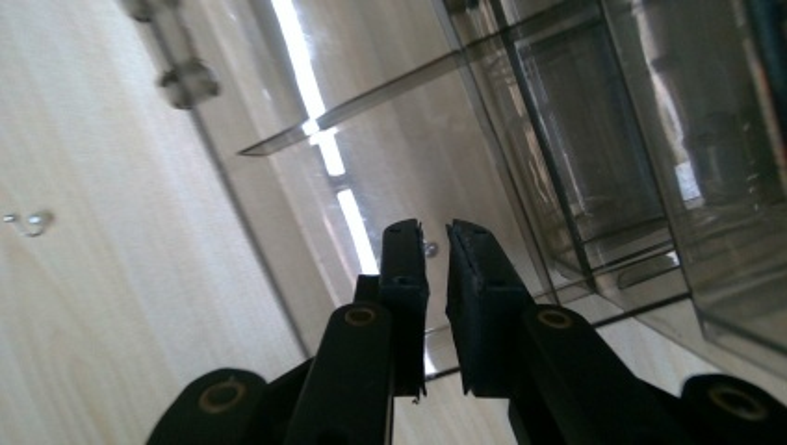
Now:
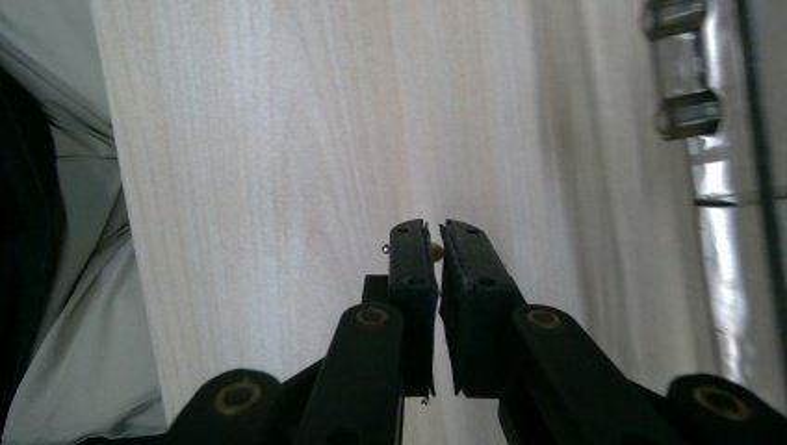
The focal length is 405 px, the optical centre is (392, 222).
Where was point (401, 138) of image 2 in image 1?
[63, 147]
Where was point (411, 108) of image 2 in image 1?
[62, 118]
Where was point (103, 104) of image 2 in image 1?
out of view
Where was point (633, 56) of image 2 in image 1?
[244, 23]
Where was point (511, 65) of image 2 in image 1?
[138, 58]
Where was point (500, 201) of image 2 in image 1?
[166, 184]
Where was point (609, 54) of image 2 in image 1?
[222, 27]
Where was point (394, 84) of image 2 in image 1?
[40, 99]
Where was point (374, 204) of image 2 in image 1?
[58, 213]
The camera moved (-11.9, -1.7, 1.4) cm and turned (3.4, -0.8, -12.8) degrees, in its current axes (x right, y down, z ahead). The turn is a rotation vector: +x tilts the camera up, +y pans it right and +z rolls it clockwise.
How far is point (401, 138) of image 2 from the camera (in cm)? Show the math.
Same point in image 1: (63, 147)
Lens distortion: small
Without the rotation = (63, 147) rotated by (-3.4, 0.8, 12.8) degrees = (98, 104)
Shift in x = 98 - 401 = -303 px
Pixels from centre = 98 - 392 = -294 px
Depth = (focal length × move right - pixels from centre × move ahead) / shift = (405 × (-11.9) - (-294) × 1.4) / (-303) = (-4819.5 - (-411.6)) / (-303) = -4407.9 / (-303) = 14.5 cm
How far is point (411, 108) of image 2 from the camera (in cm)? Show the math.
Same point in image 1: (62, 118)
Lens distortion: small
Without the rotation = (62, 118) rotated by (-3.4, 0.8, 12.8) degrees = (105, 77)
Shift in x = 105 - 411 = -306 px
Pixels from centre = 105 - 392 = -287 px
Depth = (focal length × move right - pixels from centre × move ahead) / shift = (405 × (-11.9) - (-287) × 1.4) / (-306) = (-4819.5 - (-401.8)) / (-306) = -4417.7 / (-306) = 14.4 cm
